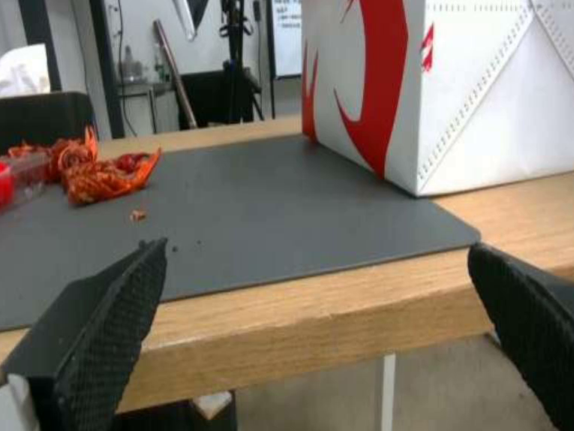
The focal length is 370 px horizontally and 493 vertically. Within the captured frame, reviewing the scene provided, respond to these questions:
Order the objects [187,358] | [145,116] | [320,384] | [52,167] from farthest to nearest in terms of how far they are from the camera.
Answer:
[145,116]
[320,384]
[52,167]
[187,358]

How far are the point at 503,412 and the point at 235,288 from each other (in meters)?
1.364

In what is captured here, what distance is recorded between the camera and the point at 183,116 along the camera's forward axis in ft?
9.107

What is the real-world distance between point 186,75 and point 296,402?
2.091m

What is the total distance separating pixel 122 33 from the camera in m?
2.558

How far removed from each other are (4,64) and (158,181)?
498 mm

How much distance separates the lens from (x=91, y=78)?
1238 millimetres

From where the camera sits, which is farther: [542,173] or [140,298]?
[542,173]

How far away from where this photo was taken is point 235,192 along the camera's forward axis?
0.326 metres

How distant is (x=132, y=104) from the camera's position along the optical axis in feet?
5.956

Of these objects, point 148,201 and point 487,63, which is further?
point 148,201

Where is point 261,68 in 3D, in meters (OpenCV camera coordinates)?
(-0.184, -0.781, 2.636)

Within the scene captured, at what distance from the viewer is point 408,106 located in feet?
0.862

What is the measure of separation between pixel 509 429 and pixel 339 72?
1218 millimetres

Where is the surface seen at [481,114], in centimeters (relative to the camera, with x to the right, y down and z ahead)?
(14.0, -5.4, 26.5)

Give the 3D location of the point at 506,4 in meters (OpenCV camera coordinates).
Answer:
(0.152, -0.109, 0.256)

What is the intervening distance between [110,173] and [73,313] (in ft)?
0.977

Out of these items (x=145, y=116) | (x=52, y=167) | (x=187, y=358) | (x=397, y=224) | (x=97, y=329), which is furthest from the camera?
(x=145, y=116)

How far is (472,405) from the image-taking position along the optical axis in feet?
4.092

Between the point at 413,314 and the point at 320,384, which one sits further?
the point at 320,384

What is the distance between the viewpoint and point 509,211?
0.236 m

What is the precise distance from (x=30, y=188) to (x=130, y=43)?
253.3 cm

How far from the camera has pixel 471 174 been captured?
27.1 centimetres
